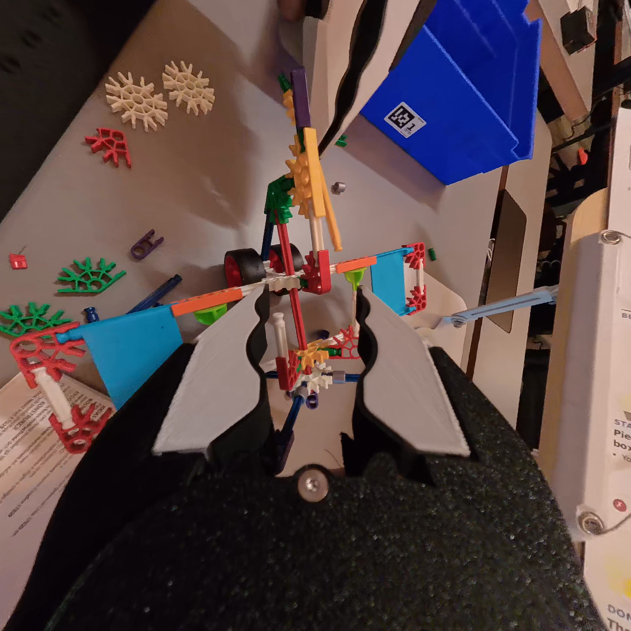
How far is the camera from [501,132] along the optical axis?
0.29 m

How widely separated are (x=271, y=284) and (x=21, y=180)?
0.16m

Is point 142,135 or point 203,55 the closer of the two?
point 142,135

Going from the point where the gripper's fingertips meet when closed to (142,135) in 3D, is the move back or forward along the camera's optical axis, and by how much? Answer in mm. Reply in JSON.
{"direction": "forward", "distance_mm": 47}

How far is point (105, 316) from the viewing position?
0.597 ft

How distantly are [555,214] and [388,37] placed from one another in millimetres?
2717

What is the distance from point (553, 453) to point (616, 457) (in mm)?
35

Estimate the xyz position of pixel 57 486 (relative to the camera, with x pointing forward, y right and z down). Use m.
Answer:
(0.153, -0.149, 0.099)

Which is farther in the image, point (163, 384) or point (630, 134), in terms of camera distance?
point (630, 134)

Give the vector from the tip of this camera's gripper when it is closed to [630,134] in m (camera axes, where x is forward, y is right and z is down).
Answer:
(0.085, 0.282, -0.147)

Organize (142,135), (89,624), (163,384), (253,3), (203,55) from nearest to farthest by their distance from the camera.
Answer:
1. (89,624)
2. (163,384)
3. (142,135)
4. (203,55)
5. (253,3)

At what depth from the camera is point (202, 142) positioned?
0.22 m

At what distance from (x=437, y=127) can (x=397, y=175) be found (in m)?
0.06

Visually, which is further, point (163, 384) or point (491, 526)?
point (163, 384)

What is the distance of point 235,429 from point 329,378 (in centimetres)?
12.3

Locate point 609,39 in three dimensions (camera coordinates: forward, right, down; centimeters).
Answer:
(167.6, 186.3, -174.9)

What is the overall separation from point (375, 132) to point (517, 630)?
1.309ft

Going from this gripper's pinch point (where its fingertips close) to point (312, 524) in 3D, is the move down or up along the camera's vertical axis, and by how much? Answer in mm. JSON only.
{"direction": "down", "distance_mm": 51}

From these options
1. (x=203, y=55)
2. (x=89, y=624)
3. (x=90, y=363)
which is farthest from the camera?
(x=203, y=55)

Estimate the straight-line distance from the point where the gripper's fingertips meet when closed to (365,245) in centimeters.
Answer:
18.1

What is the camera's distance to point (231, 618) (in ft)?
0.12

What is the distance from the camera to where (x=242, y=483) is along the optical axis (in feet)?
0.17

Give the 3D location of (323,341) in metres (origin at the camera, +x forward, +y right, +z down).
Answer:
(0.184, 0.006, 0.018)

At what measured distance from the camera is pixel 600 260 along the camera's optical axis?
0.19 m

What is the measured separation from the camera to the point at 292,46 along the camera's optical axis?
0.16m

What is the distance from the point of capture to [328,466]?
0.27m

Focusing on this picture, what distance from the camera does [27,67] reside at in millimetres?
155
